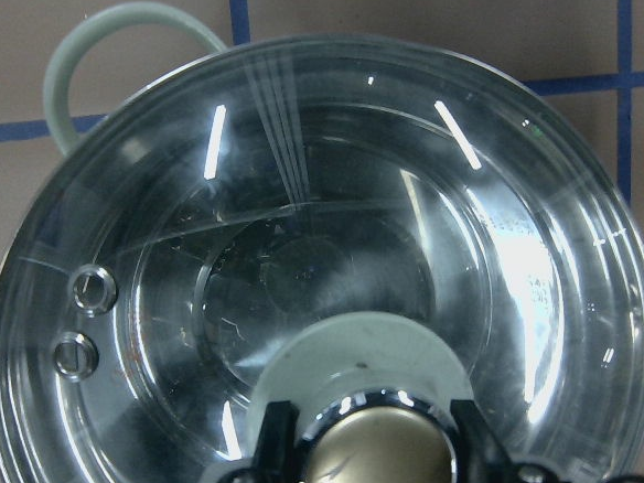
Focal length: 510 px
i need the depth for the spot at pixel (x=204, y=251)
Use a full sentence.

The distance between the lens and the spot at pixel (x=204, y=251) is 25.0 cm.

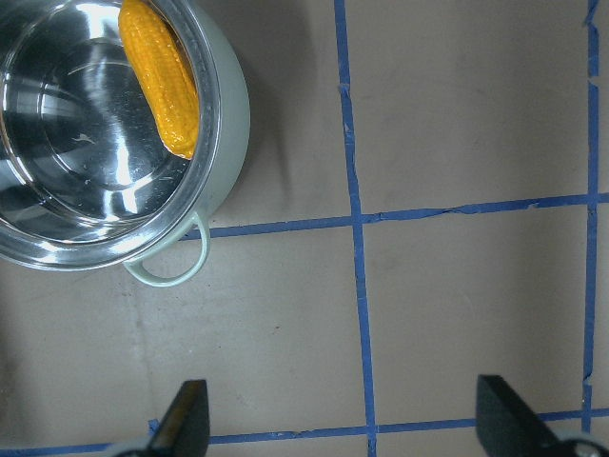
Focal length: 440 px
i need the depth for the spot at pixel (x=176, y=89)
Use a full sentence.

The distance between the lens and the spot at pixel (x=176, y=89) is 34.6 cm.

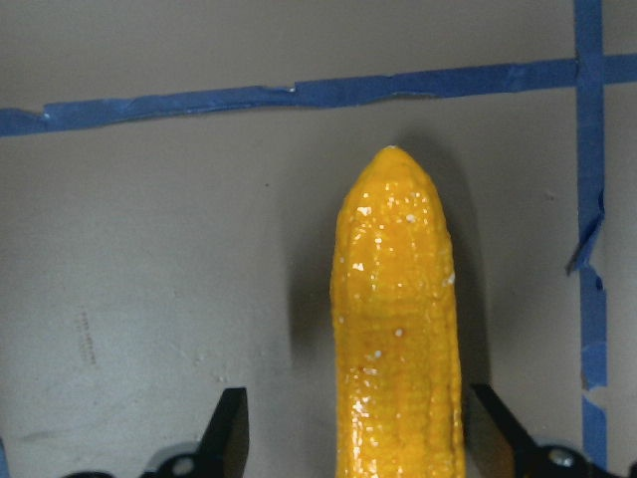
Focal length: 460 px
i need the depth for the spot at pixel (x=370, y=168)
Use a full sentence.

The distance between the lens and the spot at pixel (x=370, y=168) is 14.2 cm.

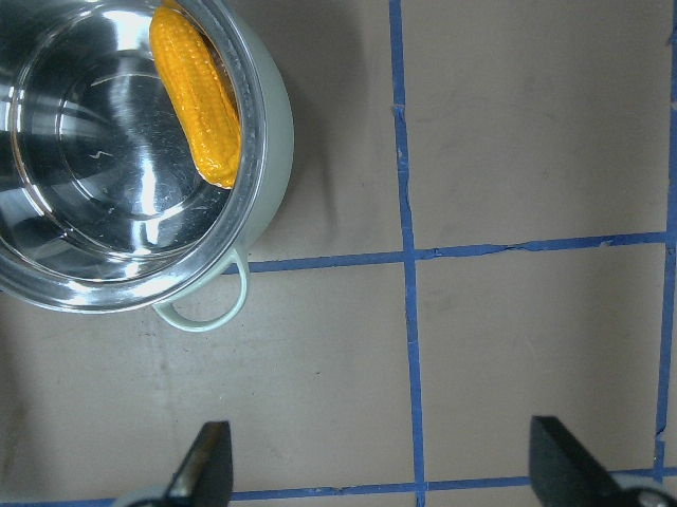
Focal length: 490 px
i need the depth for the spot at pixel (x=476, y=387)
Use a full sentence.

The distance between the lens and the spot at pixel (x=476, y=387) is 46.9 cm.

